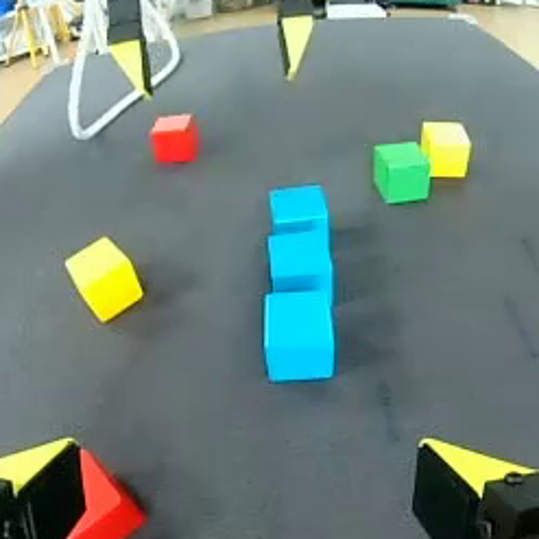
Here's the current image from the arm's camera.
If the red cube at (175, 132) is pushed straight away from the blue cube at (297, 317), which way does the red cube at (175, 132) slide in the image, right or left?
Left

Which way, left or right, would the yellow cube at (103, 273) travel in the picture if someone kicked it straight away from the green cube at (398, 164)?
Left

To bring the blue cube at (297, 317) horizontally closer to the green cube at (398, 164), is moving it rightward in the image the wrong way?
No

